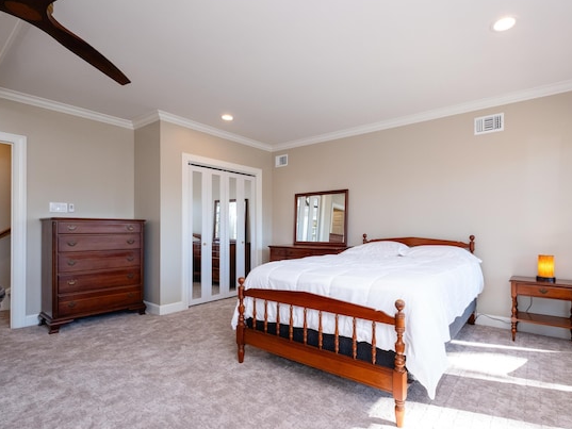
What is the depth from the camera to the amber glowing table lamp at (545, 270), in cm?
300.6
